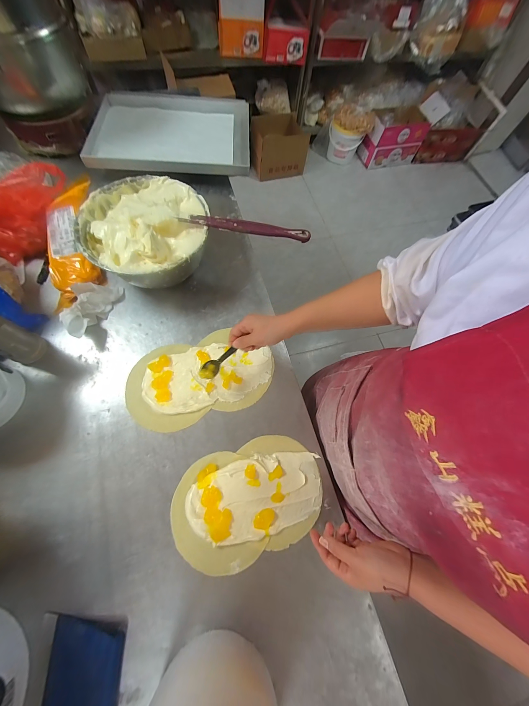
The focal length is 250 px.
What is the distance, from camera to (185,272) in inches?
21.37

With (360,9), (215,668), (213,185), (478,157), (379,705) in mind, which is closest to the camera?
(215,668)

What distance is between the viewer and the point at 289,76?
1418 millimetres

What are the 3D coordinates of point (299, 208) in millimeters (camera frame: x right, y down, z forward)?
(235, -956, 1643)

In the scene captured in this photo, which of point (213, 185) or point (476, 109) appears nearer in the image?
point (213, 185)

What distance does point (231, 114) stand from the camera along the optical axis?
0.749 meters

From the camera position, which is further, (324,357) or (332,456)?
(324,357)

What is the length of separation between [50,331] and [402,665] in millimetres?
1453

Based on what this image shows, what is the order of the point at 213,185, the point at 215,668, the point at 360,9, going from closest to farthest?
the point at 215,668, the point at 213,185, the point at 360,9

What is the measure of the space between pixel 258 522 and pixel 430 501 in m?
0.278

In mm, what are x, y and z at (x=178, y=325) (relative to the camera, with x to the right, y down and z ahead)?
(-190, -60, 550)

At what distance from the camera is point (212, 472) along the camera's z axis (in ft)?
1.455

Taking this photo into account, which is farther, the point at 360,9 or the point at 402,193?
the point at 402,193

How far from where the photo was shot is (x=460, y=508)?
210mm

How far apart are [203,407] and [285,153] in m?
1.830

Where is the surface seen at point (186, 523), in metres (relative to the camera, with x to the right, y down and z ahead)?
(-0.128, 0.280, 0.407)

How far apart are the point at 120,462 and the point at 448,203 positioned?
218.1 cm

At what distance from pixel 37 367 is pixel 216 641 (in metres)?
0.556

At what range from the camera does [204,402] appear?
1.608ft

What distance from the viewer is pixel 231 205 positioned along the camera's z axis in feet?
2.278

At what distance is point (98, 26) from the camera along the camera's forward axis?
1054 millimetres

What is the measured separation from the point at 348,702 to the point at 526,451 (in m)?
0.463

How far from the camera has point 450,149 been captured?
1646 millimetres
